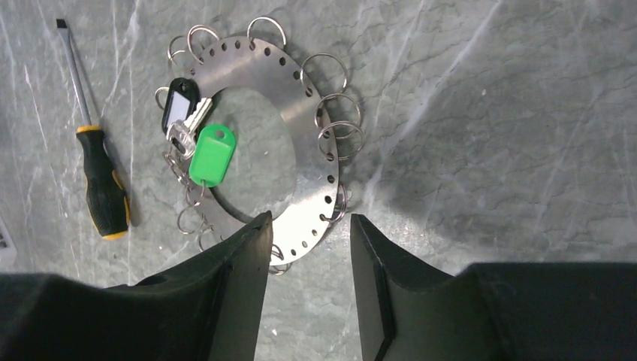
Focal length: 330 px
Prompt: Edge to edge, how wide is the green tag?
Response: 2.2 cm

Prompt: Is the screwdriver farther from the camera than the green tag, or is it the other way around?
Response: The screwdriver

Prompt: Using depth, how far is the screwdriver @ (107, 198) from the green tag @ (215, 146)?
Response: 14.7 cm

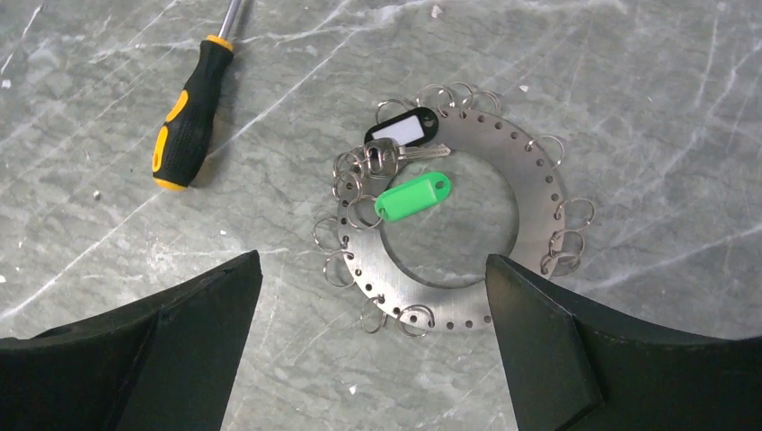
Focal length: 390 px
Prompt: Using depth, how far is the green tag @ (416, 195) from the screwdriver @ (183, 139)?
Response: 14.8 cm

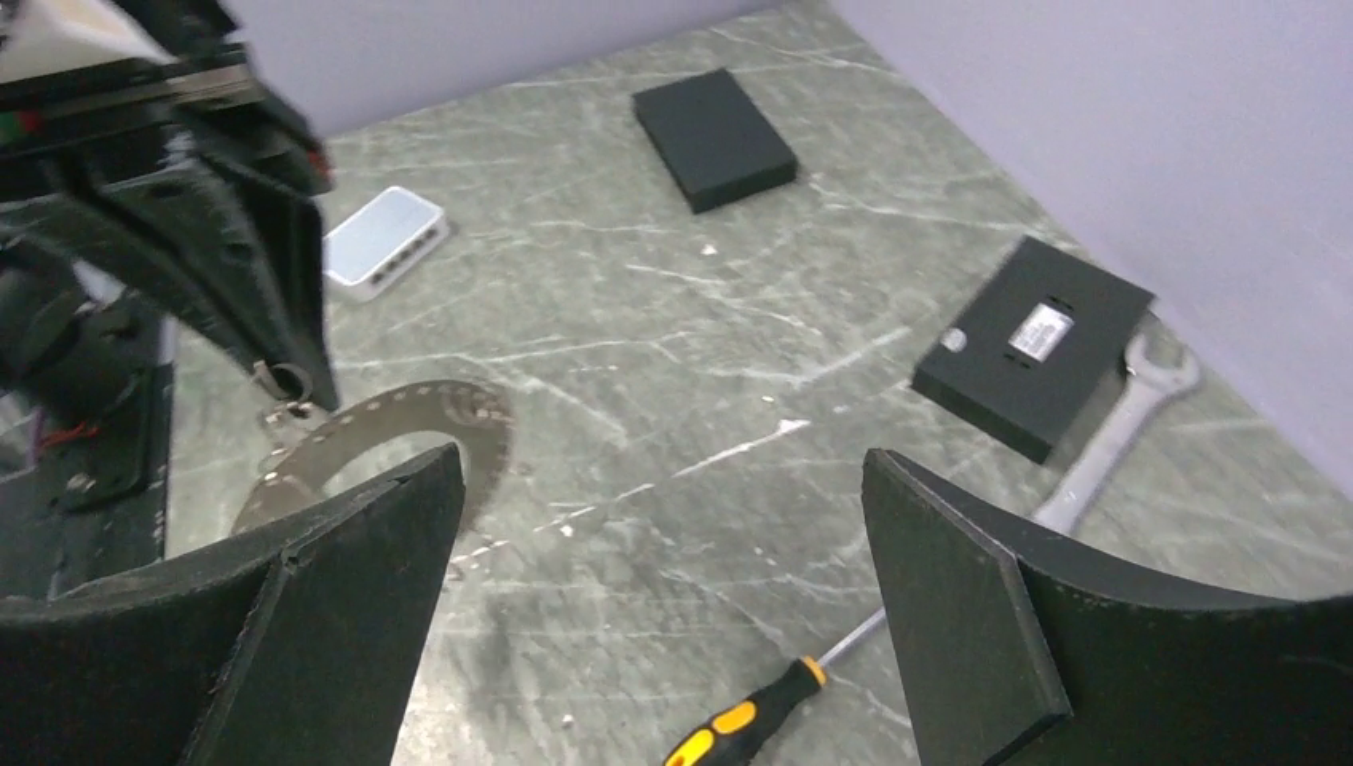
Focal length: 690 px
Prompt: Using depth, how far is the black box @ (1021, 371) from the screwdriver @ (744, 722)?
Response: 28.5 cm

